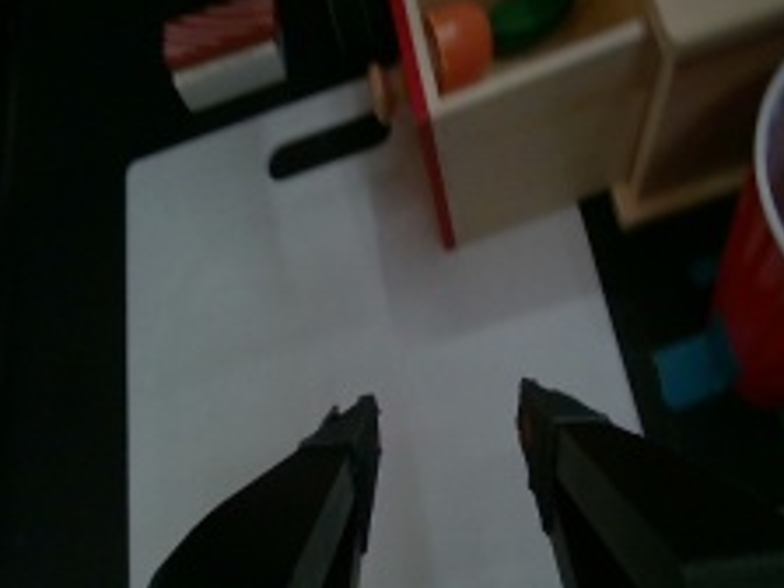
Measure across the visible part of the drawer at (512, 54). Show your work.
Actual span: about 9.8 cm
Endpoints: (409, 74), (646, 29)
Span in pixels = sqrt((646 - 409)^2 + (74 - 29)^2) = 241 px
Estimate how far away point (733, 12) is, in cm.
20.5
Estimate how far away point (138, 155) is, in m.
0.376
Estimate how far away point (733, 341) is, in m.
0.246
